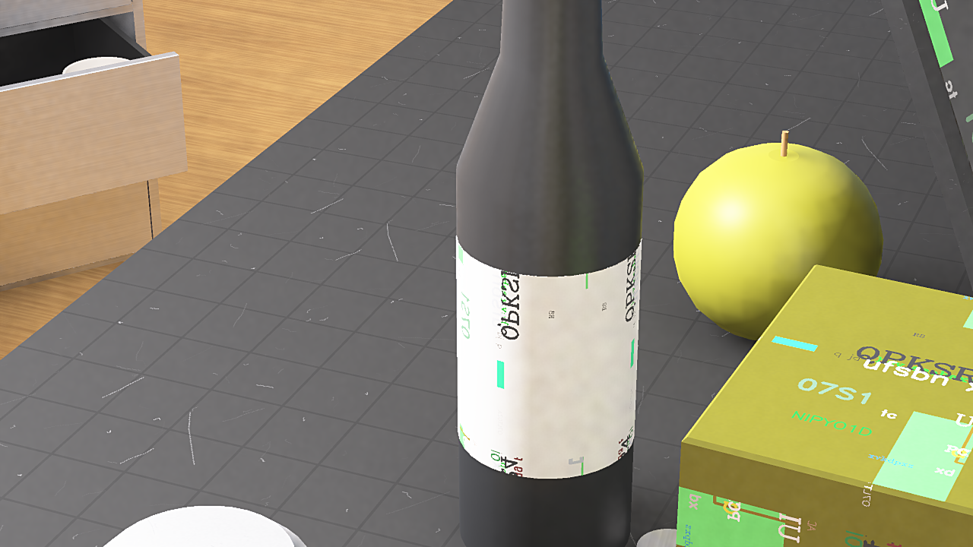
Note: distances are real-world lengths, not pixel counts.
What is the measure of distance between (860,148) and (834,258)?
0.23 m

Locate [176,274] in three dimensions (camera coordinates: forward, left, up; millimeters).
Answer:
(880, 134, -1)

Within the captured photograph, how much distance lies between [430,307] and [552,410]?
0.678ft

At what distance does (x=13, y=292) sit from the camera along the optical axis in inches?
92.76

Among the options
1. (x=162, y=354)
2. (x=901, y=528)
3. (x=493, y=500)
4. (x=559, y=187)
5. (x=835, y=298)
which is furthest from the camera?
(x=162, y=354)

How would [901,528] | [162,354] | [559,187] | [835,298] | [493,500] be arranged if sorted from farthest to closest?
[162,354], [493,500], [559,187], [835,298], [901,528]

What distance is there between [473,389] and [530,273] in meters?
0.05

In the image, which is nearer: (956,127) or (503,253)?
(503,253)

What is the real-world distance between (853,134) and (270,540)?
60.1cm

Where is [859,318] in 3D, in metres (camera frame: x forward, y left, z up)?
(0.393, -0.072, -0.009)

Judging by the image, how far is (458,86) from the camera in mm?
1067

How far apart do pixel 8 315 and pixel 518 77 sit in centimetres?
178.2

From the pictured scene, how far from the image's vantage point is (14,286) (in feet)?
7.76

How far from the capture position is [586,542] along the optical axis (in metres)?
0.68

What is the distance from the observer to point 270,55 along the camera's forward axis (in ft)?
9.90

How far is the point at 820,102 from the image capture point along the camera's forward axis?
3.435ft

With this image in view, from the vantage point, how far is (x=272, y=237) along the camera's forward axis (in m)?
0.91

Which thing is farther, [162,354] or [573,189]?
[162,354]

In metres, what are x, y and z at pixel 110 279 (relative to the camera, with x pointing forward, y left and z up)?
(0.875, 0.162, -0.003)

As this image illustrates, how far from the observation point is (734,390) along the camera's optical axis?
14.53 inches

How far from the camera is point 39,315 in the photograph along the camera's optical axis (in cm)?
230.7

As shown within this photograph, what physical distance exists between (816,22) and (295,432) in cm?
50.7
